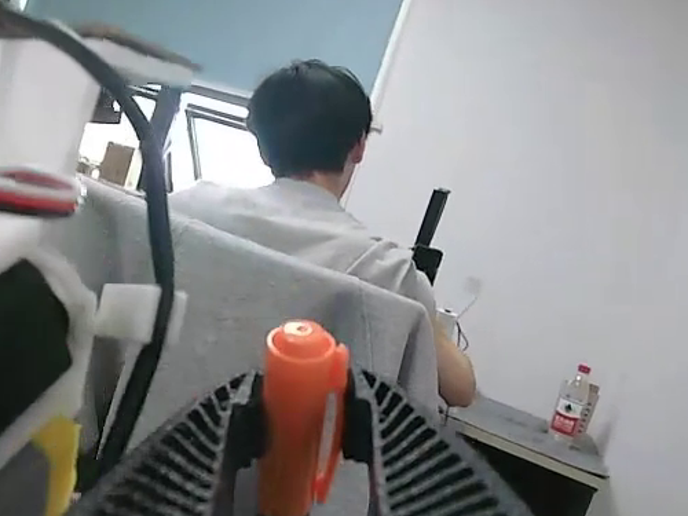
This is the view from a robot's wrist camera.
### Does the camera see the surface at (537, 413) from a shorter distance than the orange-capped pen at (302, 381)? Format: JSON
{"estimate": false}

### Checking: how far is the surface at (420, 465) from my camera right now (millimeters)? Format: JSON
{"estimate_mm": 98}

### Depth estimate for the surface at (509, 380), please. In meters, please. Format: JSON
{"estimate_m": 1.87}

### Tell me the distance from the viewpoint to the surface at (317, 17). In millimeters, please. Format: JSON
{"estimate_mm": 2271}

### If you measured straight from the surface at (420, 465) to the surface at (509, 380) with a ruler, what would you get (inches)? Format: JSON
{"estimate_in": 74}

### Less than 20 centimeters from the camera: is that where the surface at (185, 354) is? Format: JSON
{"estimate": false}

